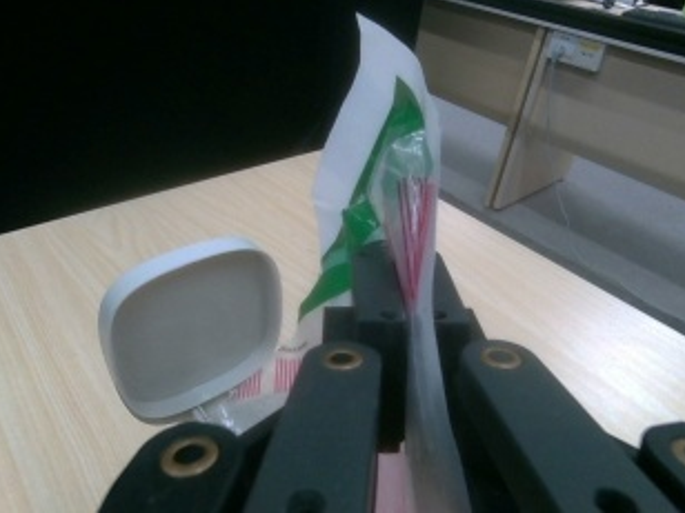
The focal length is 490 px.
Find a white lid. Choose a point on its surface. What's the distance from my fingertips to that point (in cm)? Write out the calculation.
Where the fingertips would meet: at (384, 275), depth: about 11.2 cm
White lid: at (192, 307), depth: about 19.0 cm
Forward = object depth - fingertip depth = 19.0 - 11.2 = 7.8 cm
Right of the fingertips: about -6.9 cm
Down from the fingertips: about 1.7 cm
Total distance = sqrt(forward^2 + right^2 + down^2) = sqrt(7.8^2 + (-6.9)^2 + 1.7^2) = 10.6 cm
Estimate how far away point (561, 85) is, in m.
1.607
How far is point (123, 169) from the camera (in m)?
0.838
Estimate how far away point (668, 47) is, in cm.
121.4
